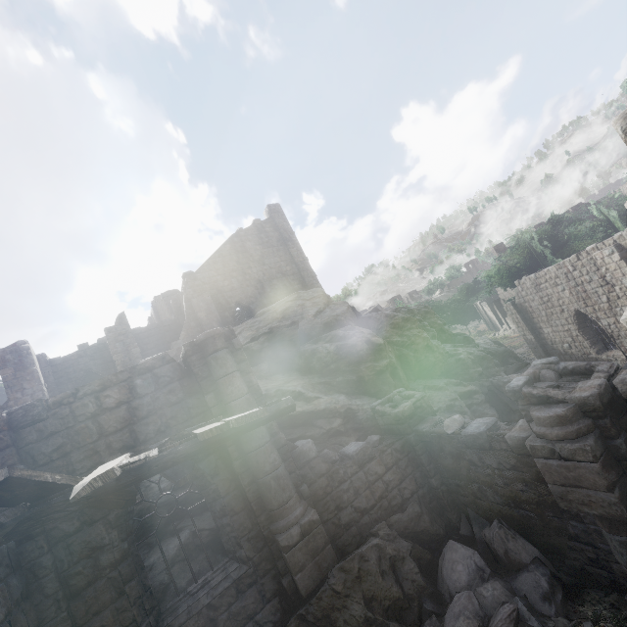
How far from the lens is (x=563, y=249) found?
27594mm

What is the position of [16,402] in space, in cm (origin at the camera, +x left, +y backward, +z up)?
(1449, -1527, -432)

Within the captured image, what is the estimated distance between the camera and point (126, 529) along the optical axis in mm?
6406

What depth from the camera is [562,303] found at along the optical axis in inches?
754

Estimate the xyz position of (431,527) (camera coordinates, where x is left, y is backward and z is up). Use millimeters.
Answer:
(-3174, -8430, -5756)

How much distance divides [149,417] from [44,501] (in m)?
4.10

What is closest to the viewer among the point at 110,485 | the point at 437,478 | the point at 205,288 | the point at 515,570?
the point at 110,485

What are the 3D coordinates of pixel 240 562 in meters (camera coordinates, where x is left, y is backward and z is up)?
(1.60, -6.86, -5.46)

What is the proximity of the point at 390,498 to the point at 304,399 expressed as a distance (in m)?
4.62

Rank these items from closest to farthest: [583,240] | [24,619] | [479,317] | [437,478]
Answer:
[24,619] → [437,478] → [583,240] → [479,317]

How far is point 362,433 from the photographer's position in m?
12.2

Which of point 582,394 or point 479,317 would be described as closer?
point 582,394

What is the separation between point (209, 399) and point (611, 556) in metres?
8.33

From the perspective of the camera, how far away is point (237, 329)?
1988 centimetres

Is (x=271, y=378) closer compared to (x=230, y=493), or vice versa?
(x=230, y=493)

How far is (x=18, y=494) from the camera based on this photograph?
2887 mm

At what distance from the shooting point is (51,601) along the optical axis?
17.6 ft

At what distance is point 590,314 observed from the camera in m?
17.6

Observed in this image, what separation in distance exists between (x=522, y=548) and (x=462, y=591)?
5.34ft

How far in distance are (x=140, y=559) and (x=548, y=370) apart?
9175 millimetres

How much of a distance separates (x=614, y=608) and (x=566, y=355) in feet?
63.5

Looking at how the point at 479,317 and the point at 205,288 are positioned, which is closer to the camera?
the point at 205,288

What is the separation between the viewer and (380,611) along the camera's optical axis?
6.26 metres
